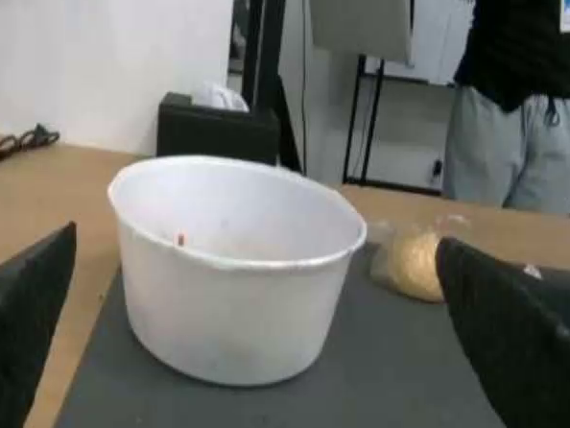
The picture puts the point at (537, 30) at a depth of 1.538m.
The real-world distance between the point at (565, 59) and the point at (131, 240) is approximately 1.601m.
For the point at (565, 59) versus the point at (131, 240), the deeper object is the point at (565, 59).
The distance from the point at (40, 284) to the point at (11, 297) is 0.014m.
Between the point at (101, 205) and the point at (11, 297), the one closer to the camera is the point at (11, 297).
